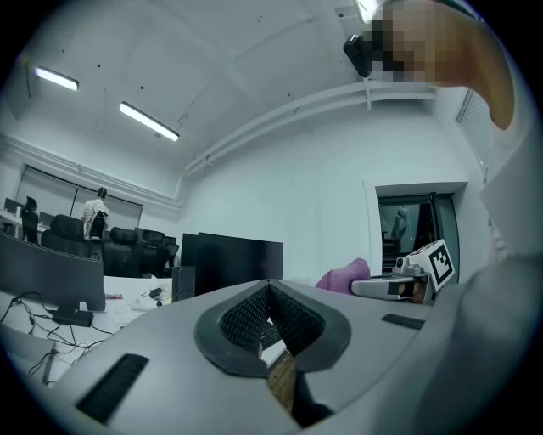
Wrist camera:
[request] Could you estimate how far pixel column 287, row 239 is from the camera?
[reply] Estimated at 149.7 cm.
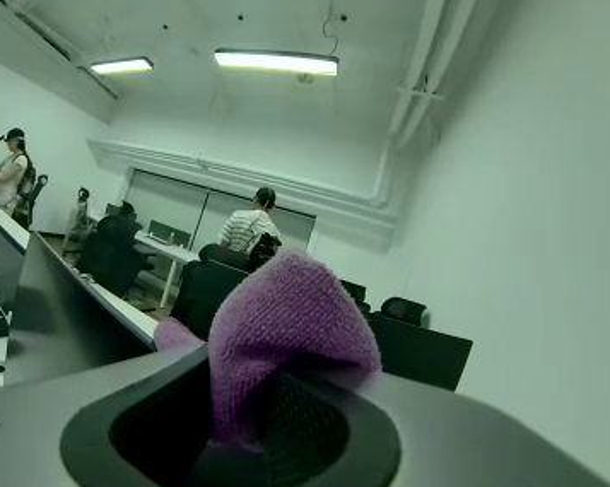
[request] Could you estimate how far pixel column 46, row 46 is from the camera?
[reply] Estimated at 217.5 cm.
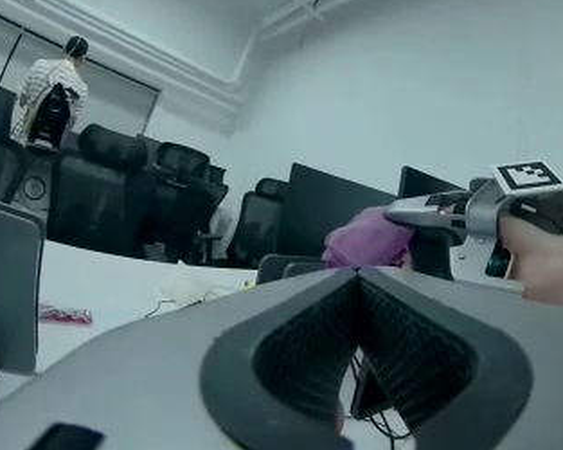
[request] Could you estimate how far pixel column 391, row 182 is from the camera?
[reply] Estimated at 161.3 cm.
